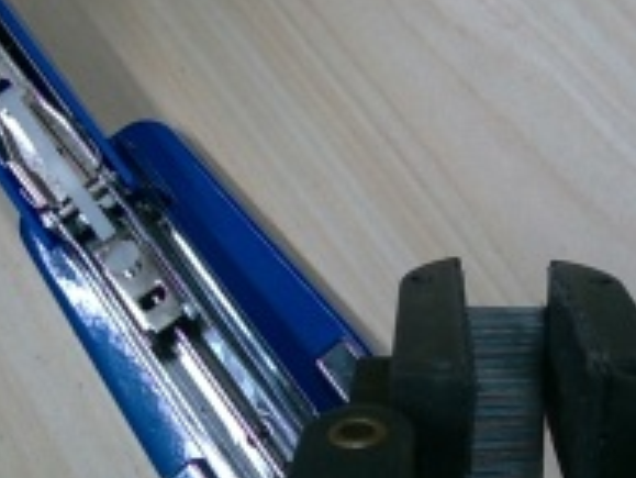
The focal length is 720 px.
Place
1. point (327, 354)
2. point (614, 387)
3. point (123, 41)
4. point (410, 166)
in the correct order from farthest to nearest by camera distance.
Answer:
point (123, 41), point (410, 166), point (327, 354), point (614, 387)

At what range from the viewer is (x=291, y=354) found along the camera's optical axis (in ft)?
0.570

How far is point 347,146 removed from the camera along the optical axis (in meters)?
0.198

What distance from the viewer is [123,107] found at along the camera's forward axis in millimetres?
219

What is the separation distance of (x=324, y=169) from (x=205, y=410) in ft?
0.230

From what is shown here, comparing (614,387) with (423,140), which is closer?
(614,387)

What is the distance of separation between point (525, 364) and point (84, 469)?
13.4cm

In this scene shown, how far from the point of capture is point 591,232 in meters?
0.174

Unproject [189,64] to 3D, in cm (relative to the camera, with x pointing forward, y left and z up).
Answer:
(21.8, 3.5, 5.0)

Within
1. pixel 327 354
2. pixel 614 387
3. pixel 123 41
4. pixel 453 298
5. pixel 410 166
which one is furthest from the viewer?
pixel 123 41

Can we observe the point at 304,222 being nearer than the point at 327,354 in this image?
No

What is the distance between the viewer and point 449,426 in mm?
74

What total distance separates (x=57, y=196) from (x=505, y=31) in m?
0.123

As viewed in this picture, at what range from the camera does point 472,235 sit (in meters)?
0.182

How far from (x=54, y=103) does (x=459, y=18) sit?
10.7 cm

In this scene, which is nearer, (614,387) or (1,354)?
(614,387)

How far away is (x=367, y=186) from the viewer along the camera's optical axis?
193 mm

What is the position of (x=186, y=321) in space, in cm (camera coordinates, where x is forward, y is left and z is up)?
(17.2, 2.9, -1.9)

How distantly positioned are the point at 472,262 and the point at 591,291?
9.2 cm

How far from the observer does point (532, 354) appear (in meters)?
0.098

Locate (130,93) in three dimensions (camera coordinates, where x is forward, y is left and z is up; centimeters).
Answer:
(22.0, 5.2, 4.1)

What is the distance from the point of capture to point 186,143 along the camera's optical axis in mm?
211

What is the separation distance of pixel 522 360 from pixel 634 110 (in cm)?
11.2
